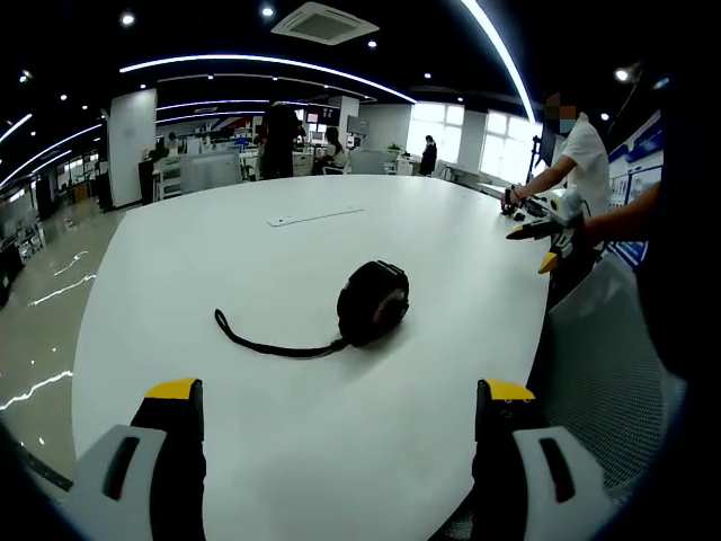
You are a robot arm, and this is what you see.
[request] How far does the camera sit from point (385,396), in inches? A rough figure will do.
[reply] Looks like 8in.
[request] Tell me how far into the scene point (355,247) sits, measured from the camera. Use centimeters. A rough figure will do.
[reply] It's 49cm away.
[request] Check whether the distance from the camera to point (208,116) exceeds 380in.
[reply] no
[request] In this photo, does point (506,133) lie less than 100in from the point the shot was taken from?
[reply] no
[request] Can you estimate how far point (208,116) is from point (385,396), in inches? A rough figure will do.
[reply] Just about 296in.
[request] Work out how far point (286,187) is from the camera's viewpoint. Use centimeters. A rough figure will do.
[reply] 93cm.
